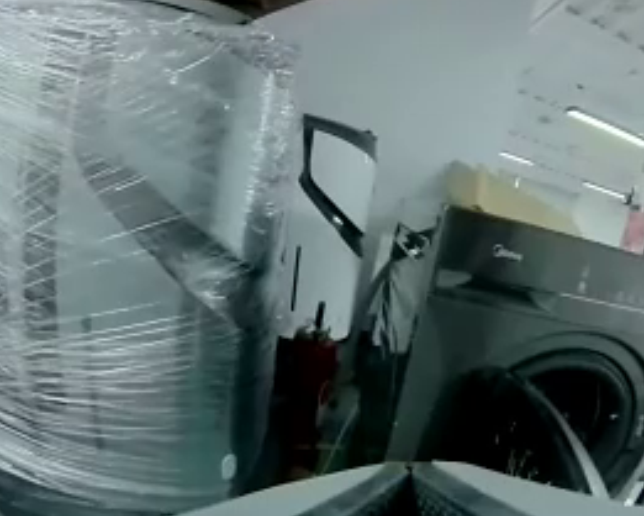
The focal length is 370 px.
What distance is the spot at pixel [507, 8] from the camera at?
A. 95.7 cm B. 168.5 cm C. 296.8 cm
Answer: B
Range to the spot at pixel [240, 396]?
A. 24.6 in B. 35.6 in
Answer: A
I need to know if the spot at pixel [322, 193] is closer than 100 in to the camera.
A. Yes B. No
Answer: A
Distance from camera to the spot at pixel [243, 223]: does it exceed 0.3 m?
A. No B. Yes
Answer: B
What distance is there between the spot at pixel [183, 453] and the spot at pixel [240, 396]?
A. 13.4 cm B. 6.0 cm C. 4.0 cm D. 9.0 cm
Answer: A
